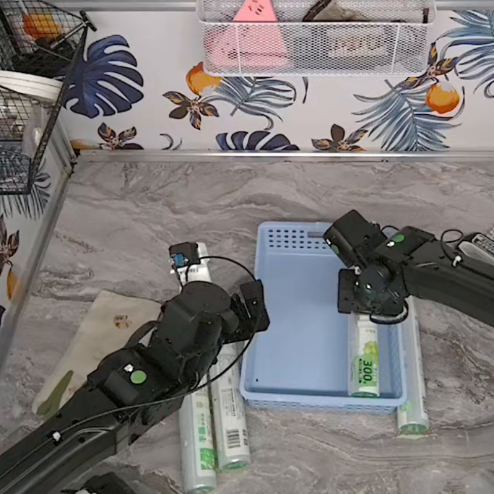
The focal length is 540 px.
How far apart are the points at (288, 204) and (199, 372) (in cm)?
57.4
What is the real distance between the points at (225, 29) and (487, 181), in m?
0.658
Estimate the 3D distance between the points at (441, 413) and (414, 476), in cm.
11.0
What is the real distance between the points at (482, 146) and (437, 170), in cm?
15.7
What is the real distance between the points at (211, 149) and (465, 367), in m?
0.742
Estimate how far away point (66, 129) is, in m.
1.208
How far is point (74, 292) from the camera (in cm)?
101.3
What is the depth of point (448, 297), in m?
0.615
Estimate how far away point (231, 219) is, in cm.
112.9
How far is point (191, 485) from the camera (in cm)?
77.7
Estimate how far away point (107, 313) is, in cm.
98.0
